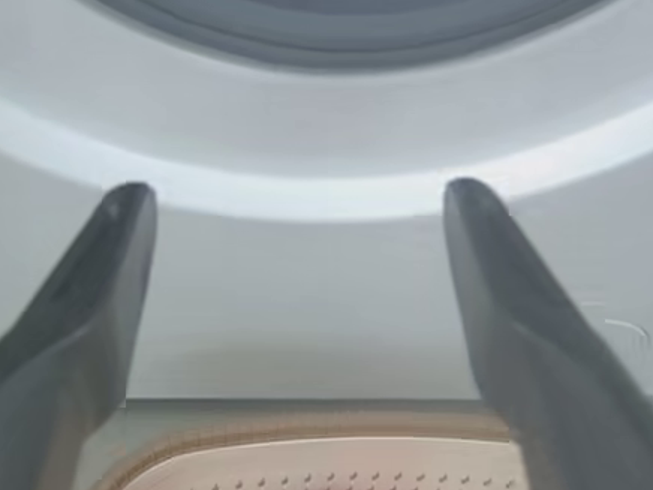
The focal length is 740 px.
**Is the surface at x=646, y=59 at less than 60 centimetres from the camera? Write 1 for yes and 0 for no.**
1

